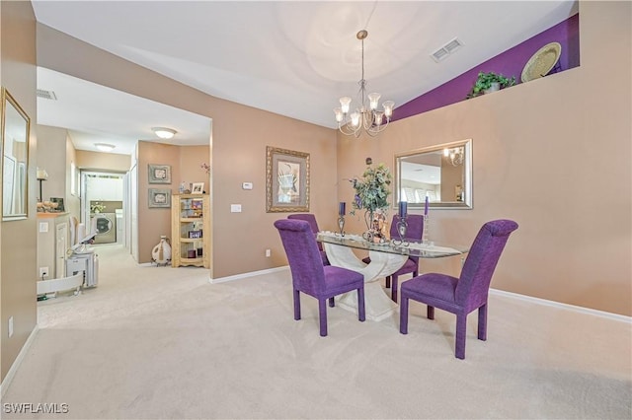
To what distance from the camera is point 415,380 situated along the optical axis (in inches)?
64.2

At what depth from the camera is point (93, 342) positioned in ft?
6.81

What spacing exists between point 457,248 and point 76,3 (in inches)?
155

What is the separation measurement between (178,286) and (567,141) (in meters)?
4.99

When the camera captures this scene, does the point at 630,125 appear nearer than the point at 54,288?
Yes

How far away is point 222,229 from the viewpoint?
3.80 metres

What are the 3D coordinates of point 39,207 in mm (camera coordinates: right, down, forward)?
(-3713, -33, 3459)

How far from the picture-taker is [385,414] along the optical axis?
1.37 m

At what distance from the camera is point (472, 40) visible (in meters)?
3.12

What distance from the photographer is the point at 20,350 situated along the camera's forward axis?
72.3 inches

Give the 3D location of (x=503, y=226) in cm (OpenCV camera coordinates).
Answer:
(126, 11, 173)

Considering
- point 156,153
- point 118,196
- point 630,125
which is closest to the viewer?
point 630,125

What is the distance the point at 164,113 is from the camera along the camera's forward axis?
3.46 metres

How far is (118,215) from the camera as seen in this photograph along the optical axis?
310 inches

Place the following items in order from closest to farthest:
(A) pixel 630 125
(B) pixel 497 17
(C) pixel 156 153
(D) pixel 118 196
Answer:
(A) pixel 630 125
(B) pixel 497 17
(C) pixel 156 153
(D) pixel 118 196

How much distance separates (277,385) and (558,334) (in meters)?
2.38

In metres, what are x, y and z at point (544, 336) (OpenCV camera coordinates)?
(1.92, 1.07, 2.16)

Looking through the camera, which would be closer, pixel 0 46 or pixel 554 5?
pixel 0 46

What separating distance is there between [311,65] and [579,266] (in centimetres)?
374

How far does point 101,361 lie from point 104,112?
10.2 ft

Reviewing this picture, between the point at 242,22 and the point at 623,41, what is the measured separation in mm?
3598

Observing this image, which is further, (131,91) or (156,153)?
(156,153)

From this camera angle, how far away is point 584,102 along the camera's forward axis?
2617 millimetres
